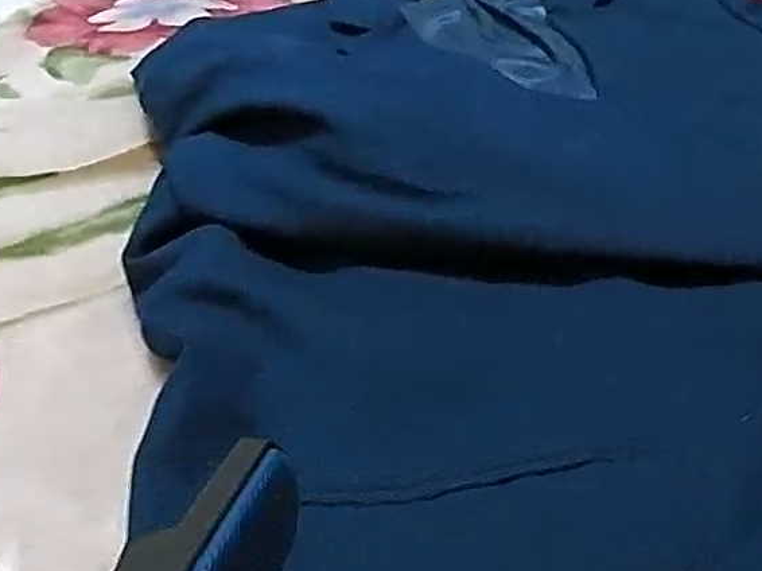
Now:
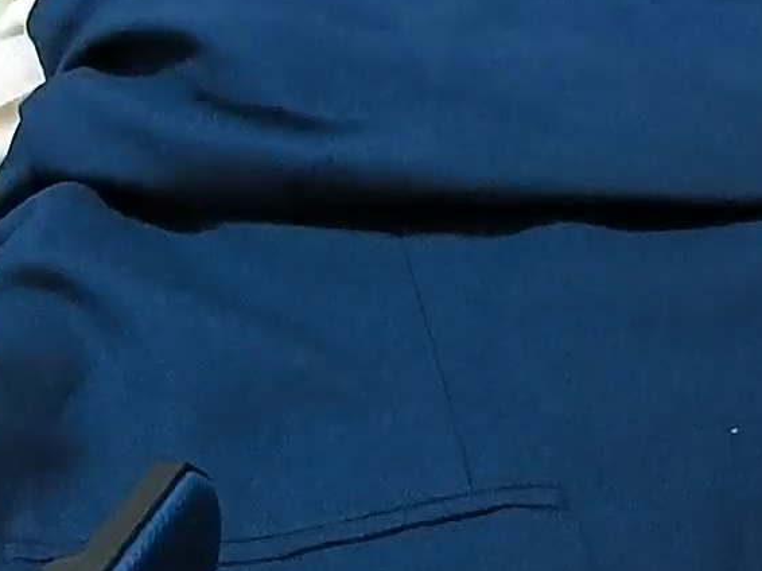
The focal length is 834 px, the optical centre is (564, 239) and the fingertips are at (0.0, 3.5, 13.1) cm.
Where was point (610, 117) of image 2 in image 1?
[644, 201]
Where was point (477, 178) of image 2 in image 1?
[549, 240]
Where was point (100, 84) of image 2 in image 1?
[233, 148]
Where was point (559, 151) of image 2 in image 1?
[606, 222]
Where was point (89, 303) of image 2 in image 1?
[261, 316]
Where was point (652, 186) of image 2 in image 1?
[679, 252]
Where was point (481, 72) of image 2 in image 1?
[541, 158]
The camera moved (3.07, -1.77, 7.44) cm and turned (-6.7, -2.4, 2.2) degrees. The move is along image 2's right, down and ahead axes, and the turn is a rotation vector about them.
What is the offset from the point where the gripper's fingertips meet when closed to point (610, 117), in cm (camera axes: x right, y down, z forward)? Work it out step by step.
In image 1: (644, 201)
Lens distortion: small
With the camera's turn undone = (644, 201) rotated by (6.7, 2.4, -2.2) degrees = (677, 98)
Disparity in x = 677 - 610 = 67 px
Pixels from centre = 677 - 564 = 113 px
Depth = (focal length * move right - pixels from centre * move ahead) / disparity = (834 * 3.07 - 113 * 7.44) / 67 = (2560.38 - 840.72) / 67 = 1719.66 / 67 = 25.7 cm
Right of the camera = (x - centre x) * depth / focal length = (610 - 564) * 25.7 / 834 = 1.4 cm
Down from the camera = (y - centre y) * depth / focal length = (117 - 239) * 25.7 / 834 = -3.8 cm
Offset = (right, down, depth) - fingertips = (1.4, -3.8, 25.7) - (0.0, 3.5, 13.1) = (1.4, -7.3, 12.6) cm
Between the fingers? no
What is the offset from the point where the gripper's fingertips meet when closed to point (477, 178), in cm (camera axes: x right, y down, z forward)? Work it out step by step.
In image 1: (549, 240)
Lens distortion: small
With the camera's turn undone = (549, 240) rotated by (6.7, 2.4, -2.2) degrees = (582, 142)
Disparity in x = 582 - 477 = 105 px
Pixels from centre = 582 - 564 = 18 px
Depth = (focal length * move right - pixels from centre * move ahead) / disparity = (834 * 3.07 - 18 * 7.44) / 105 = (2560.38 - 133.92) / 105 = 2426.46 / 105 = 23.1 cm
Right of the camera = (x - centre x) * depth / focal length = (477 - 564) * 23.1 / 834 = -2.4 cm
Down from the camera = (y - centre y) * depth / focal length = (178 - 239) * 23.1 / 834 = -1.7 cm
Offset = (right, down, depth) - fingertips = (-2.4, -1.7, 23.1) - (0.0, 3.5, 13.1) = (-2.4, -5.2, 10.0) cm
Between the fingers? no
